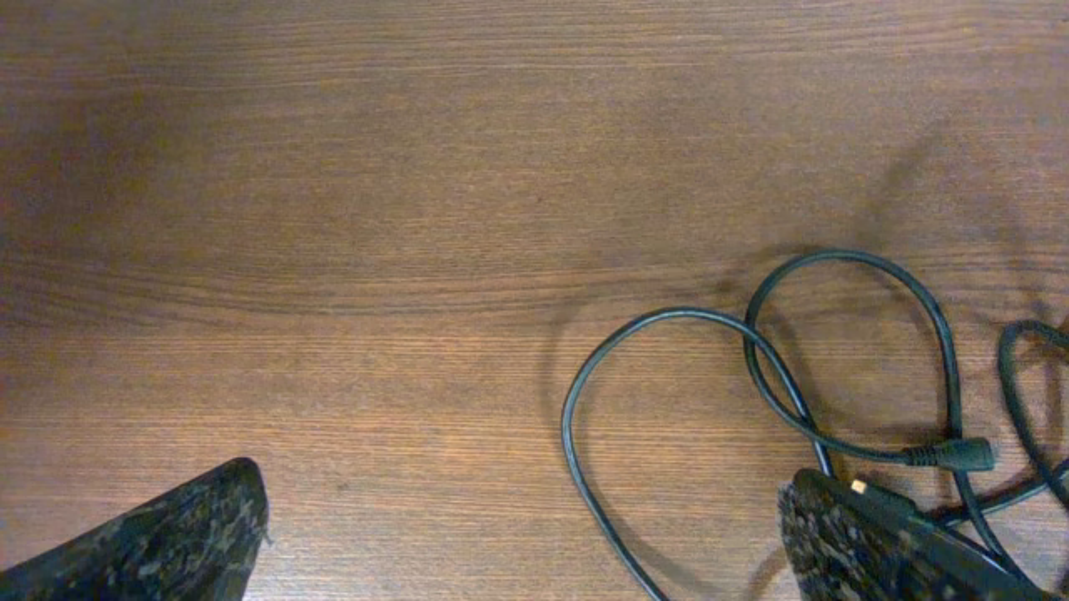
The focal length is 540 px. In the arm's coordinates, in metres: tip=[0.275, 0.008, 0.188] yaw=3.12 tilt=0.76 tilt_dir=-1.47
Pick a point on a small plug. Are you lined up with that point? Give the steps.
Small plug: at (962, 453)
Going straight down, the gripper lands at: (575, 476)
Offset right in the picture ≈ 0.189 m
Offset up in the picture ≈ 0.011 m
Picture right, in the arm's axes = (cos(yaw), sin(yaw)) = (cos(3.12), sin(3.12)) = (-1.000, 0.022)
Picture up, in the arm's axes = (-sin(yaw), cos(yaw)) = (-0.022, -1.000)
Move = offset right × picture right + offset up × picture up = 0.189 × (-1.000, 0.022) + 0.011 × (-0.022, -1.000) = (-0.189, -0.007) m
Target = tip + move = (0.275, 0.008) + (-0.189, -0.007) = (0.086, 0.001) m
Length of the move = √((-0.189)² + (-0.007)²) = 0.189 m
Lined up (within 0.02 m)? 0.189 ≥ 0.02, so no
